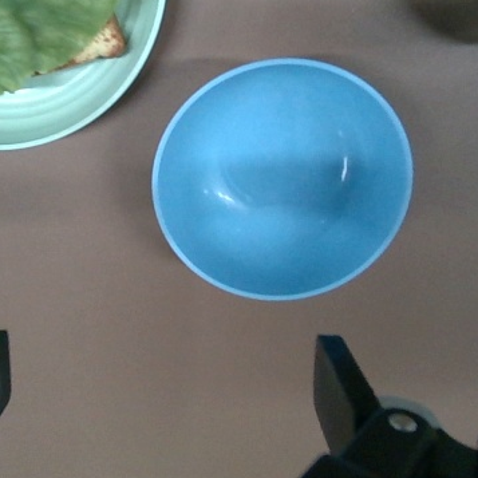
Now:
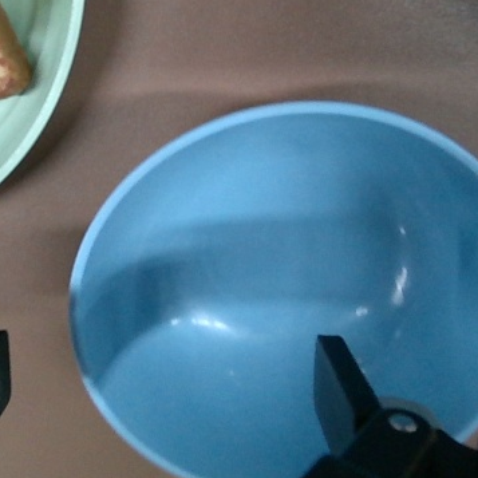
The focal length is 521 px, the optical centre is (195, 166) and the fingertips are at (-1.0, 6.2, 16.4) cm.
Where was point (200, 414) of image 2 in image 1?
[220, 250]
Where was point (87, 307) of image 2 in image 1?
[161, 180]
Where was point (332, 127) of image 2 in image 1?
[307, 76]
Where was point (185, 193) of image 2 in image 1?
[216, 118]
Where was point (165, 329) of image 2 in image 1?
[202, 199]
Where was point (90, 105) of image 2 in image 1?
[157, 66]
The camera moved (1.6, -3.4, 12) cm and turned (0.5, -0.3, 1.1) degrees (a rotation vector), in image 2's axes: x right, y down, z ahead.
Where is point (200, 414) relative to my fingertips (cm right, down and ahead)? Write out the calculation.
In image 1: (220, 250)
Lens distortion: small
Without the rotation = (220, 250) rotated by (-0.5, 0.3, -1.1) degrees = (224, 254)
Parallax in y = 254 − 414 = -160 px
Pixels from centre = 254 − 166 = 88 px
Depth = (focal length × move down − pixels from centre × move ahead) / parallax = (521 × (-3.4) − 88 × 12) / (-160) = (-1771.4 − 1056) / (-160) = -2827.4 / (-160) = 17.7 cm
Right of the camera = (x − centre x) × depth / focal length = (200 − 195) × 17.7 / 521 = 0.2 cm
Down from the camera = (y − centre y) × depth / focal length = (414 − 166) × 17.7 / 521 = 8.4 cm
From the fingertips = (right, down, depth) − fingertips = (0.2, 8.4, 17.7) − (-1.0, 6.2, 16.4) = (1.2, 2.2, 1.3) cm
Would closing now pinch that exact spot? no
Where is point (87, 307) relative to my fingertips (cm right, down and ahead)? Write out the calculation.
In image 1: (161, 180)
Lens distortion: small
Without the rotation = (161, 180) rotated by (-0.5, 0.3, -1.1) degrees = (164, 185)
Parallax in y = 185 − 307 = -122 px
Pixels from centre = 185 − 166 = 19 px
Depth = (focal length × move down − pixels from centre × move ahead) / parallax = (521 × (-3.4) − 19 × 12) / (-122) = (-1771.4 − 228) / (-122) = -1999.4 / (-122) = 16.4 cm
Right of the camera = (x − centre x) × depth / focal length = (87 − 195) × 16.4 / 521 = -3.4 cm
Down from the camera = (y − centre y) × depth / focal length = (307 − 166) × 16.4 / 521 = 4.4 cm
From the fingertips = (right, down, depth) − fingertips = (-3.4, 4.4, 16.4) − (-1.0, 6.2, 16.4) = (-2.4, -1.8, 0.0) cm
Would closing now pinch that exact spot? no
